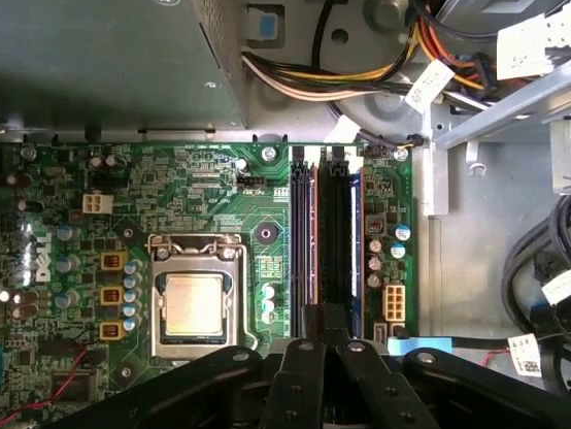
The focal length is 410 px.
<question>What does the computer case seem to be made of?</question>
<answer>Sheet metal</answer>
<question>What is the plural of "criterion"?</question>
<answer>Criteria</answer>
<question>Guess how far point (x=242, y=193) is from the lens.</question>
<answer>0.222 meters</answer>
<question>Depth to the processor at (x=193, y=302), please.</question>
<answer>0.216 meters</answer>
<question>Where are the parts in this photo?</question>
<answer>Inside an open desktop computer</answer>
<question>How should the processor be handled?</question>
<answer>Hold it by its edges and avoid touching the contacts underneath.</answer>
